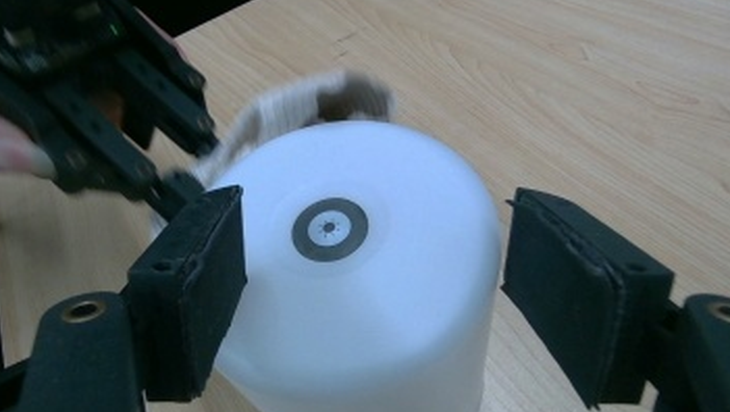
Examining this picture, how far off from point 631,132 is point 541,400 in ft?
0.569

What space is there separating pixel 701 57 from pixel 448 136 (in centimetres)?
17.7

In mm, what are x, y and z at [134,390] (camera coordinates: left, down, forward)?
(27, 21, 51)

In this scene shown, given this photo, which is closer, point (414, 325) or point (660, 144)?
point (414, 325)

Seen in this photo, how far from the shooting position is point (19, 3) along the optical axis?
13.5cm

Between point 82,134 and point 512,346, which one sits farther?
point 512,346

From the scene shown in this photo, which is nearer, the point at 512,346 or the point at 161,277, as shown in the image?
the point at 161,277

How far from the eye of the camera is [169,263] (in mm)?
67

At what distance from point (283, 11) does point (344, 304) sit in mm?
423

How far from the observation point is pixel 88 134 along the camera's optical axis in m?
0.153

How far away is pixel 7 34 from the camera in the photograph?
14.7cm

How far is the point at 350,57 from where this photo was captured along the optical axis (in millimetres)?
373

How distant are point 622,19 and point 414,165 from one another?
326 mm

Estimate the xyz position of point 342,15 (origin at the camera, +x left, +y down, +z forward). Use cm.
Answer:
(2.2, -18.0, 41.8)

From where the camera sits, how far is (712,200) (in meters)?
0.240

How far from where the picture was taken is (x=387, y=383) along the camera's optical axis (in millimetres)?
82

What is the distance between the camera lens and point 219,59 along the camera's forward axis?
40.3 cm
